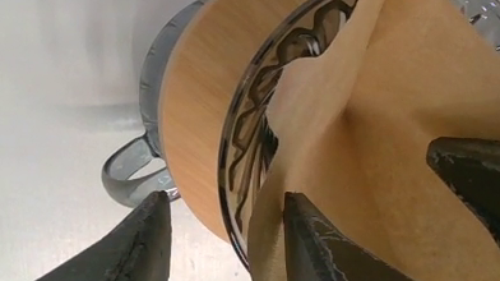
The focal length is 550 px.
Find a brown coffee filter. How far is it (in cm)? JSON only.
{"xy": [411, 83], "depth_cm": 14.3}
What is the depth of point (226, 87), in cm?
19.9
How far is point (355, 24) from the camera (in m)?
0.136
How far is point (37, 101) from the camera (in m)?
0.285
